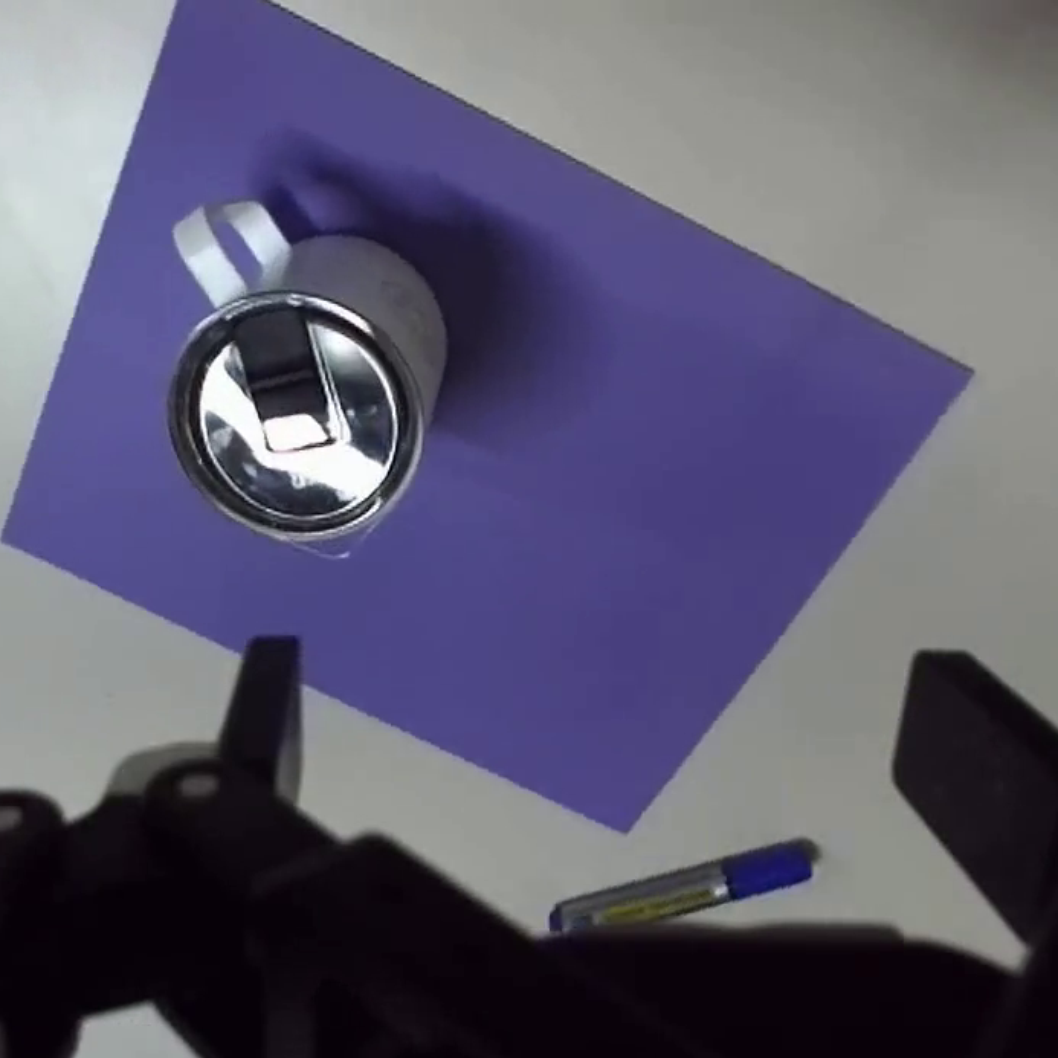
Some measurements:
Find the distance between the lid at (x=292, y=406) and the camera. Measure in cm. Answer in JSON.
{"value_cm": 37.0}
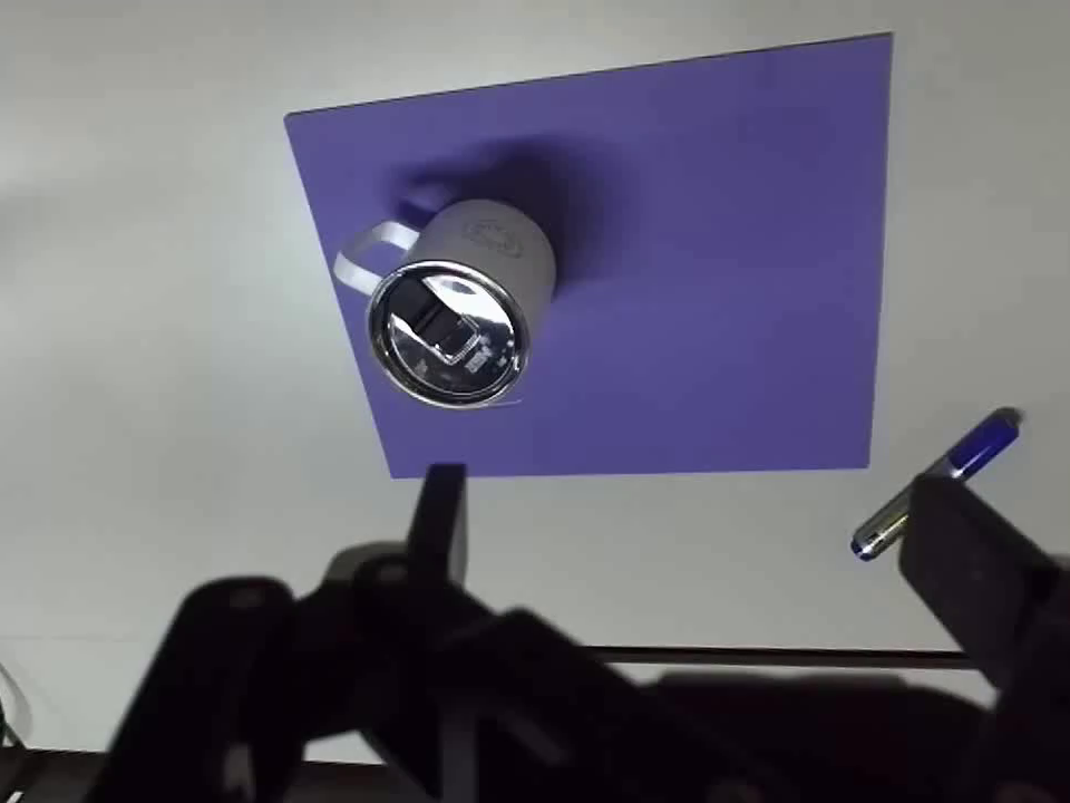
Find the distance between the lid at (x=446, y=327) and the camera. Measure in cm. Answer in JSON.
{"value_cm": 41.8}
